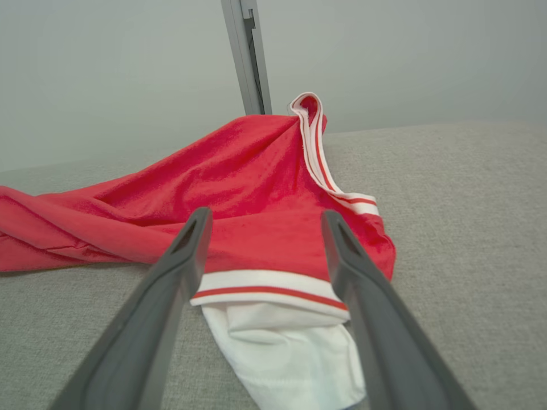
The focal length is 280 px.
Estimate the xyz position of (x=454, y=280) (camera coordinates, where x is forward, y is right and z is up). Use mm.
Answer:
(184, 120, -50)

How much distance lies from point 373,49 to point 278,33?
0.192 metres

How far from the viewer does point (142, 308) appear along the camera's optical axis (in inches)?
2.63

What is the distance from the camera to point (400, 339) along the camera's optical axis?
2.48 inches

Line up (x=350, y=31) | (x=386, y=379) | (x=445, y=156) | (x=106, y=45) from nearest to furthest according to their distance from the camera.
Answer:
(x=386, y=379), (x=445, y=156), (x=350, y=31), (x=106, y=45)

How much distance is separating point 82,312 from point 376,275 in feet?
0.715

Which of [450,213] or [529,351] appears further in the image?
[450,213]

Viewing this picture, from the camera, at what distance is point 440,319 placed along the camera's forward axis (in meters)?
0.166

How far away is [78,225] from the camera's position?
0.215 meters

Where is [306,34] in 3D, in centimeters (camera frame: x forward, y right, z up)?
(54.4, 6.6, 33.8)

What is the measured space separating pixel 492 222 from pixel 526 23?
528 mm

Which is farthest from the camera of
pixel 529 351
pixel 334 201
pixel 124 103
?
pixel 124 103

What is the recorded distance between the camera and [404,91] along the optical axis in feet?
1.945

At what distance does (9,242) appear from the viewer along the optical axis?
0.770 feet

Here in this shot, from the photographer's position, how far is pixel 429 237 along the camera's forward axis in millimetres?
212

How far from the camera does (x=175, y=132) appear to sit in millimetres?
713

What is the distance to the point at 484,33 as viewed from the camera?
1.664 feet

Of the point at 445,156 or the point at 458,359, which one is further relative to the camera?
the point at 445,156

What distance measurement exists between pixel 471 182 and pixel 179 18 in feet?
1.941

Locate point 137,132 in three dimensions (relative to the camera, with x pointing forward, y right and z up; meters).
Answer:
(0.723, -0.357, 0.190)

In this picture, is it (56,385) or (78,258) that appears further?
(78,258)

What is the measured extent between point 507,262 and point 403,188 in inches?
3.89

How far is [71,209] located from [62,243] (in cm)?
2.9
